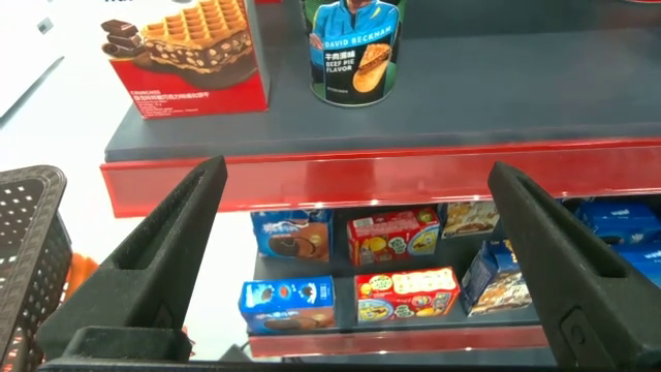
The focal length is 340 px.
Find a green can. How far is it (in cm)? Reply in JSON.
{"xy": [355, 52], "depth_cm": 21.7}
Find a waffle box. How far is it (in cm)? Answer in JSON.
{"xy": [186, 57], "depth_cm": 21.2}
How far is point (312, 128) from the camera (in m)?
0.235
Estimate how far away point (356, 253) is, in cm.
56.0
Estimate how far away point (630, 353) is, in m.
0.065
